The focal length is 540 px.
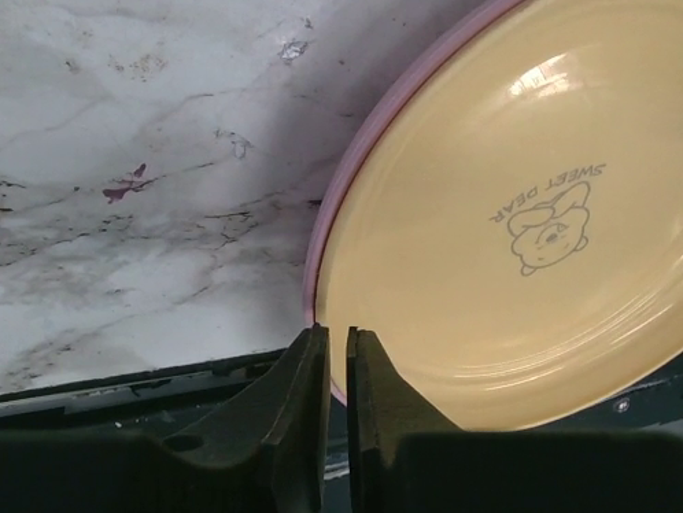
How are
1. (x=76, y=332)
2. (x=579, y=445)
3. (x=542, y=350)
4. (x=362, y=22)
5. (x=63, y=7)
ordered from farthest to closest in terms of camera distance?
(x=542, y=350), (x=76, y=332), (x=362, y=22), (x=63, y=7), (x=579, y=445)

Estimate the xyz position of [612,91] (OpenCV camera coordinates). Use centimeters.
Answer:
(8.8, -5.4, 17.2)

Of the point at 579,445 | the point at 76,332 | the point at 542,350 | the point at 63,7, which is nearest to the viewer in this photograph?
the point at 579,445

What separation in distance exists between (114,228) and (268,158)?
0.160ft

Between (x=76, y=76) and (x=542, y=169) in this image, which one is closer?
(x=76, y=76)

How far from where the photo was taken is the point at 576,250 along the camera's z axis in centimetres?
21.4

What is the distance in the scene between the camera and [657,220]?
217 mm

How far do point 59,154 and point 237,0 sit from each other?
60 mm

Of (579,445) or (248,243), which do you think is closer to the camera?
(579,445)

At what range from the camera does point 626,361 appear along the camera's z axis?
24.5 centimetres

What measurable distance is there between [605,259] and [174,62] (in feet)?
0.60

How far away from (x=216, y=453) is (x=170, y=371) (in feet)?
0.48

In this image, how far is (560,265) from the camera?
217 millimetres

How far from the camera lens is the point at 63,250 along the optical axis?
15.7 centimetres

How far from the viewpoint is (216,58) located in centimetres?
14.0

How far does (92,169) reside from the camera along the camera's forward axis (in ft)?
0.48

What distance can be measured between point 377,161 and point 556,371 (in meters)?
0.16

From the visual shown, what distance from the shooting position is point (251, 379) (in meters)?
0.22

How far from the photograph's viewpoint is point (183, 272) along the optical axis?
17.5 centimetres

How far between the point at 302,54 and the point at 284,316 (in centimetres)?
9.6

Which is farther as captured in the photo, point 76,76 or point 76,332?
point 76,332

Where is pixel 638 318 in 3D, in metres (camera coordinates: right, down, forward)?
(0.138, 0.029, 0.242)

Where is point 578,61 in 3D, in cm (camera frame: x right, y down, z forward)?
(7.2, -5.9, 16.1)
